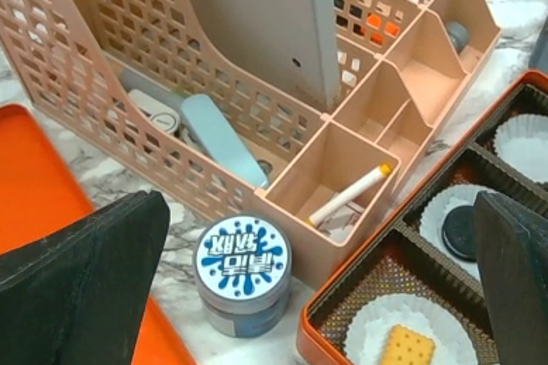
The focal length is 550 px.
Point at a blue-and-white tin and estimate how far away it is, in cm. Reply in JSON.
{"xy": [243, 271], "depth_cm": 35.5}
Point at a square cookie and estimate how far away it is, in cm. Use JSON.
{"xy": [407, 360], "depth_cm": 38.5}
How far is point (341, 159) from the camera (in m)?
0.430
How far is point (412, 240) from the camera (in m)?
0.406
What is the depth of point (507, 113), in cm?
51.3
